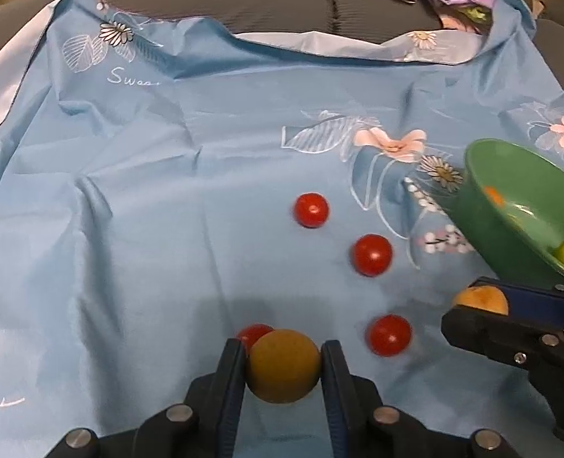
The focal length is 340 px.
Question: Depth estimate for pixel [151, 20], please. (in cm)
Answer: Its depth is about 39.8 centimeters.

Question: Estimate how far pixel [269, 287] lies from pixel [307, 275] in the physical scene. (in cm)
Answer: That's roughly 3.0 centimeters.

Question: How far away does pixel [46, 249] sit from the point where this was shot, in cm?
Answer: I'd say 21.3 centimeters.

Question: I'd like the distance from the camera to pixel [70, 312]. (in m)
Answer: Around 0.170 meters.

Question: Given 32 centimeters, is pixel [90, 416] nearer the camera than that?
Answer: Yes.

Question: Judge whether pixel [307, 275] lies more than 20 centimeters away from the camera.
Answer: Yes.

